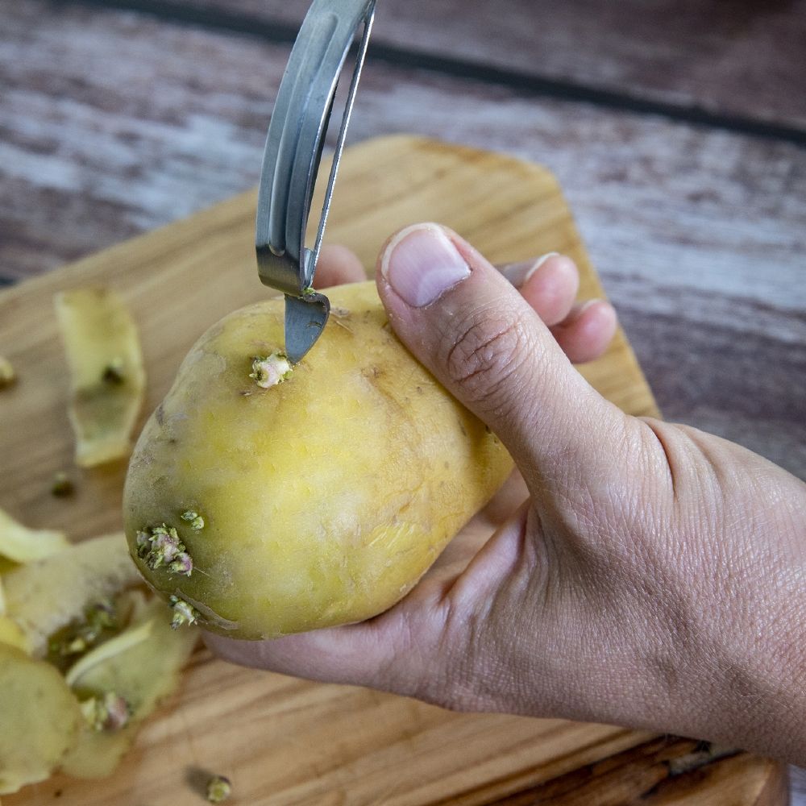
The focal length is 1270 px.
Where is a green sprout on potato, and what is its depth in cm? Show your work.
Position in the image: (164, 550)
Opposite edges: (138, 532), (193, 570)
Apparent size = √((193 - 138)² + (570 - 532)²) = 67 px
Physical size ≈ 1.3 cm
Distance = focal length · physical size / apparent size = 1270 · 1.3 / 67 = 24.6 cm
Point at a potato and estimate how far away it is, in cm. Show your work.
Position in the image: (301, 475)
Opposite edges: (134, 553), (456, 405)
Apparent size = √((456 - 134)² + (553 - 405)²) = 354 px
Physical size ≈ 7.4 cm
Distance = focal length · physical size / apparent size = 1270 · 7.4 / 354 = 26.5 cm
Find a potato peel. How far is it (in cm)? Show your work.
Position in the image: (101, 373)
Opposite edges: (93, 288), (108, 460)
Apparent size = √((108 - 93)² + (460 - 288)²) = 173 px
Physical size ≈ 5.1 cm
Distance = focal length · physical size / apparent size = 1270 · 5.1 / 173 = 37.4 cm
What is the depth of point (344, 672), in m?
0.310
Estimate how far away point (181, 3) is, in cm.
46.8
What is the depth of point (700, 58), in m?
0.454
